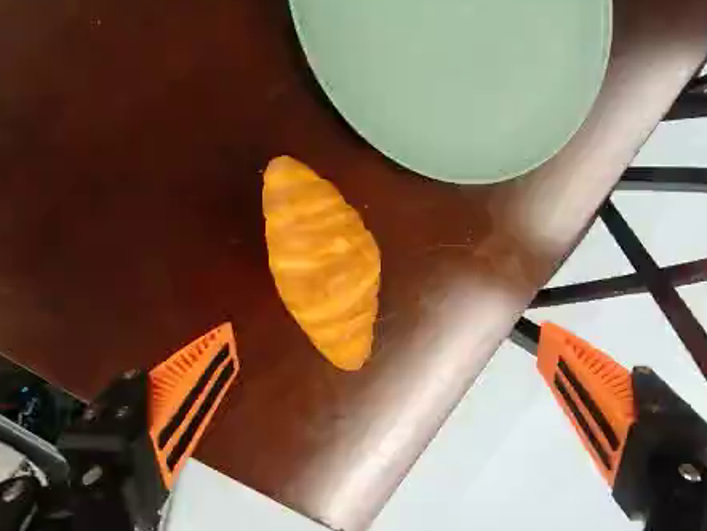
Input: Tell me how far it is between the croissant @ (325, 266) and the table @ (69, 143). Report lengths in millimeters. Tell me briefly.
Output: About 158 mm, straight-line.
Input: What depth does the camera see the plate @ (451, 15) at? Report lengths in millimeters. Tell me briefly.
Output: 273 mm from the camera.
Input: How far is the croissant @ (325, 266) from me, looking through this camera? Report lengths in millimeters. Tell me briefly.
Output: 220 mm or so.
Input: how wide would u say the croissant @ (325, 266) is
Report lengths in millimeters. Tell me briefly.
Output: Maybe 67 mm.
